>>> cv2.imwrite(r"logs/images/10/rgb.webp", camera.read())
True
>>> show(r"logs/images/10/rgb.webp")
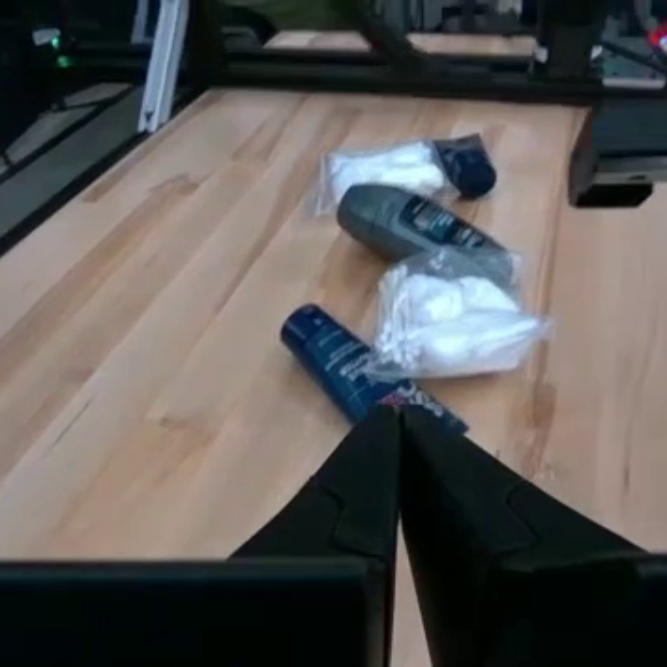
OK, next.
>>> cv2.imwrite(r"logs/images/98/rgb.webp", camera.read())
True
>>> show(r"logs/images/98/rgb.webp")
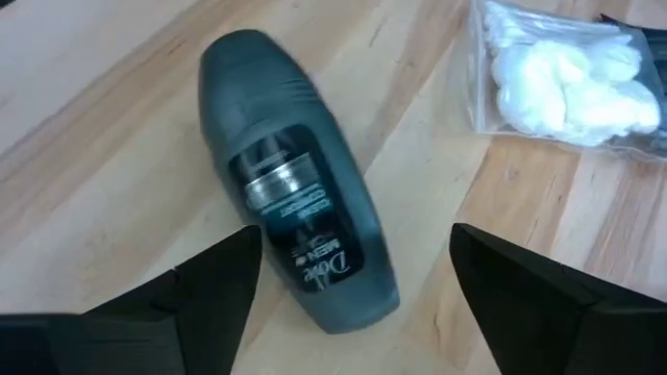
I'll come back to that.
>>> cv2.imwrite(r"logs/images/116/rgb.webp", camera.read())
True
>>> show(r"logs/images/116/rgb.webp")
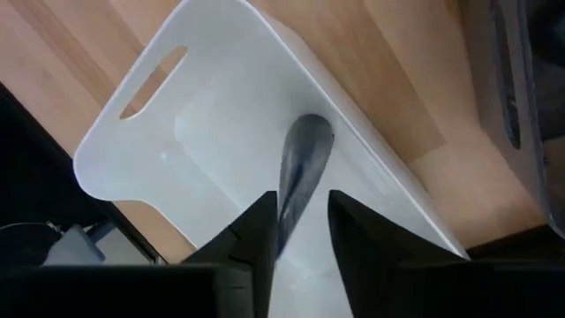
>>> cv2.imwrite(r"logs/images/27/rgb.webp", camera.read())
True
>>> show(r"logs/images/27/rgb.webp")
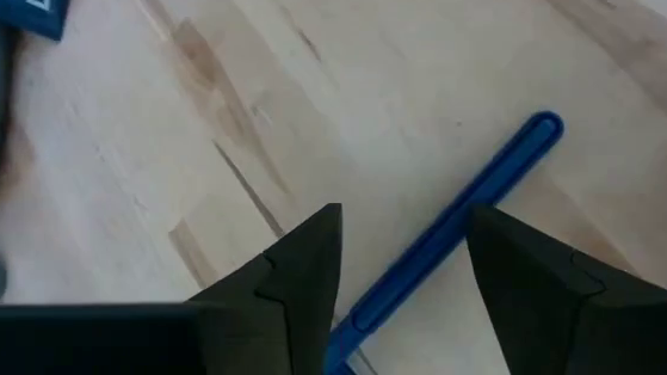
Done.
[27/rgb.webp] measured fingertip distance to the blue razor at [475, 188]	24 mm
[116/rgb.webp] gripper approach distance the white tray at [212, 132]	115 mm
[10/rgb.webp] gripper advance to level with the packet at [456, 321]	192 mm
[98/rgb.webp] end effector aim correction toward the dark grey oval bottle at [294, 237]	left by 21 mm; up by 6 mm
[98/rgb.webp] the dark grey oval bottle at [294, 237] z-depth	100 mm
